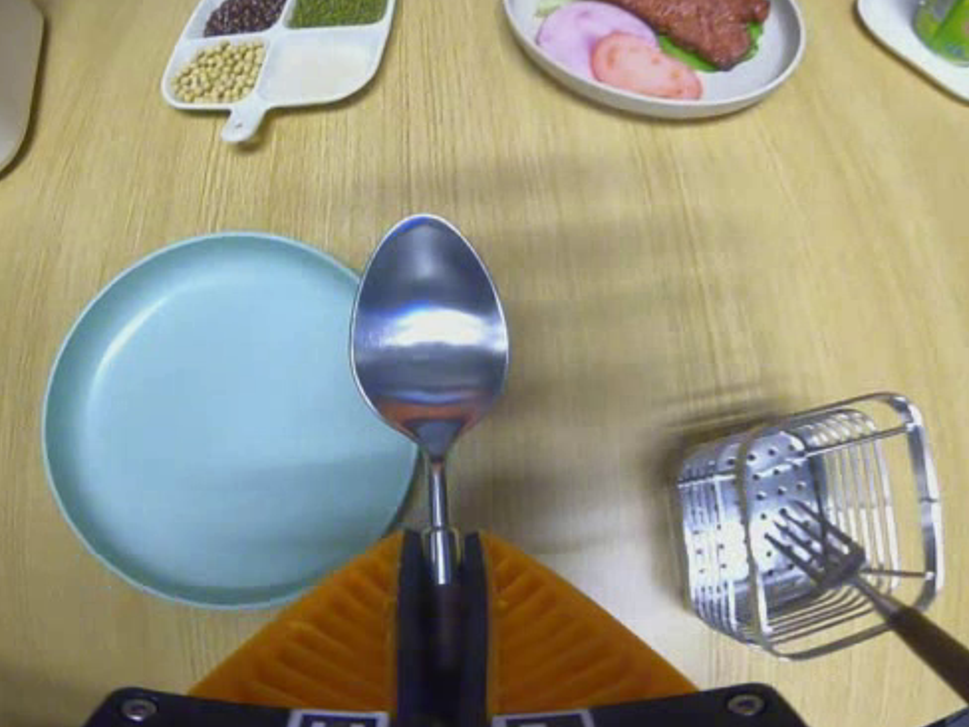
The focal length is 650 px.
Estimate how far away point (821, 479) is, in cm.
26.0
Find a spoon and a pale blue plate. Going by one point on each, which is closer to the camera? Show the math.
Spoon: pixel (423, 324), depth ≈ 15.6 cm
Pale blue plate: pixel (221, 453), depth ≈ 29.9 cm
Depths: 15.6 < 29.9
Closer: spoon
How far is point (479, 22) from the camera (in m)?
0.42
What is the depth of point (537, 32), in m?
0.39
